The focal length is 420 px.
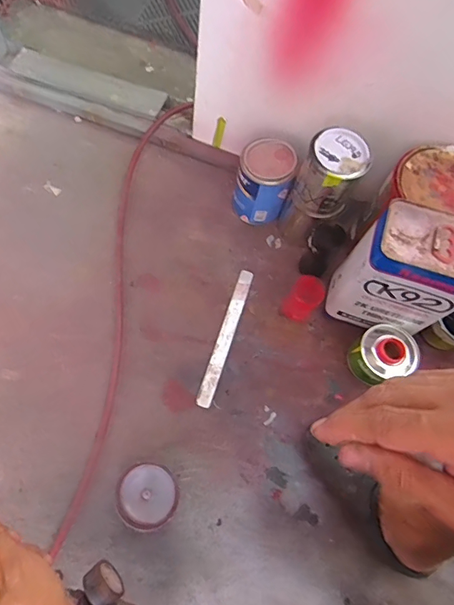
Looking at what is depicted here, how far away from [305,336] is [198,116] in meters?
0.50

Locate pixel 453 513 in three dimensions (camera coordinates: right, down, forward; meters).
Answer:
(0.122, 0.115, 0.236)

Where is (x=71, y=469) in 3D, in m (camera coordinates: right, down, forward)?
(-0.267, 0.287, 0.674)

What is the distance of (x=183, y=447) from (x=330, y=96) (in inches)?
25.84

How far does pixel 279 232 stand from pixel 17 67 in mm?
724

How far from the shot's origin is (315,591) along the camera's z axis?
2.191ft

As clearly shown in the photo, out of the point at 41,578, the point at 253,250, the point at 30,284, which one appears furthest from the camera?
the point at 253,250

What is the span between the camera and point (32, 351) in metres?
0.74

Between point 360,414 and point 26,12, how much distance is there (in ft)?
4.41

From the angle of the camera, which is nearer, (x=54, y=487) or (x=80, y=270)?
(x=54, y=487)

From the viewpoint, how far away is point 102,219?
86.2 cm

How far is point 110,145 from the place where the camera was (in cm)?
95.2

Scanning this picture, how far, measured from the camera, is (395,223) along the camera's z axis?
641 mm

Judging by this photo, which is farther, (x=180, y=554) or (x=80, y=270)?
(x=80, y=270)

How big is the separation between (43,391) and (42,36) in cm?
93.0

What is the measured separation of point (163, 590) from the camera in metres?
0.63

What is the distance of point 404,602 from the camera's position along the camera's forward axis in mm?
676

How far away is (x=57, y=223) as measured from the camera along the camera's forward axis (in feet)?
2.80

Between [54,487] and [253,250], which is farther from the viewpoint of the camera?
[253,250]

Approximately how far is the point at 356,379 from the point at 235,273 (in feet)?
1.01

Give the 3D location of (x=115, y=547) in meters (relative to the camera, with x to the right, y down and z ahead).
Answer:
(-0.182, 0.400, 0.640)

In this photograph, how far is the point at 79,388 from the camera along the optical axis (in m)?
0.73

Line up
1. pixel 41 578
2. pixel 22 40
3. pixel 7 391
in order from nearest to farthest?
pixel 41 578 < pixel 7 391 < pixel 22 40
